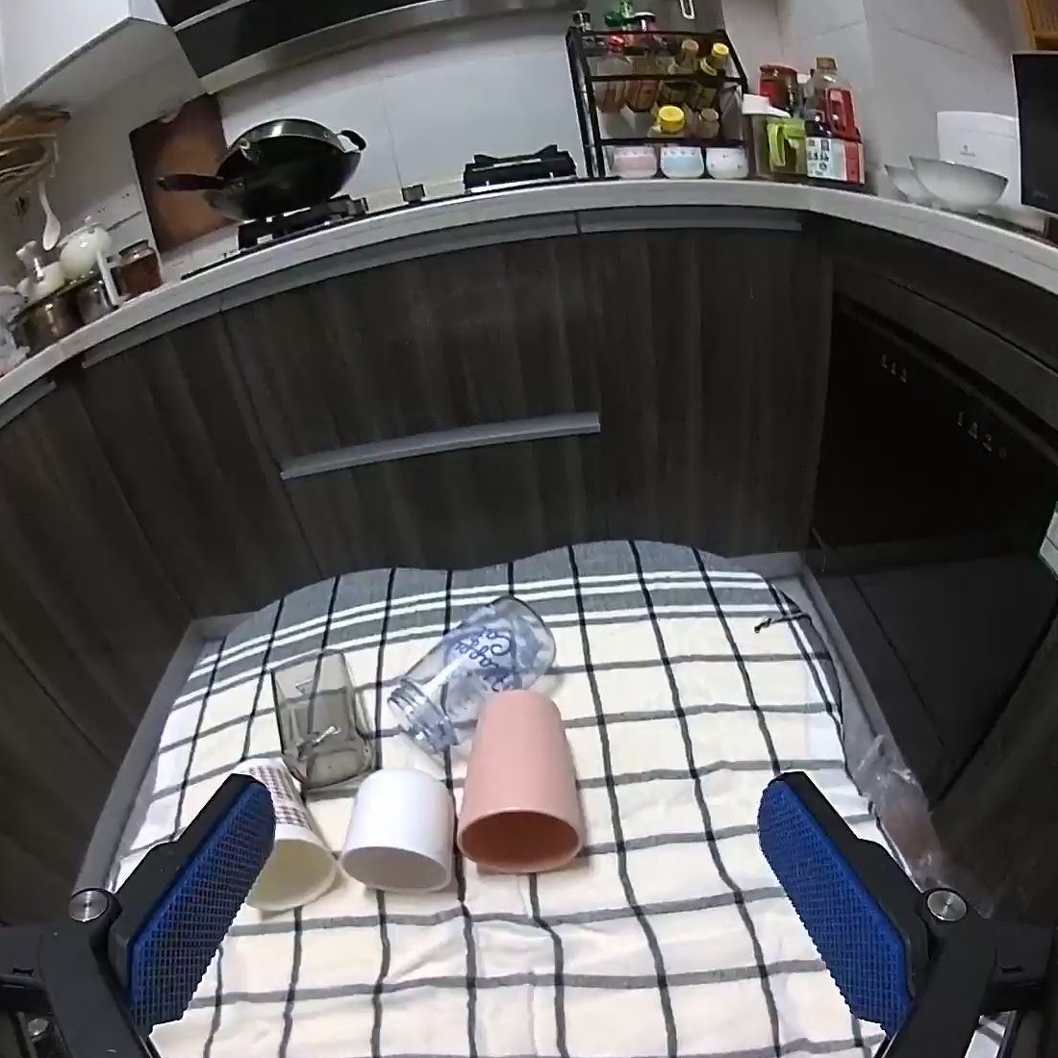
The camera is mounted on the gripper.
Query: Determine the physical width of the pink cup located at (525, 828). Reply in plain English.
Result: Looks like 6.6 centimetres.
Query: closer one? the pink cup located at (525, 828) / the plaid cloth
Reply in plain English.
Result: Pretty sure it's the plaid cloth.
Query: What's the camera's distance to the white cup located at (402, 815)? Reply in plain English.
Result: 33.0 centimetres from the camera.
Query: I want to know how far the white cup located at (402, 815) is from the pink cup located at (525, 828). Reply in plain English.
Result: 8.1 centimetres or so.
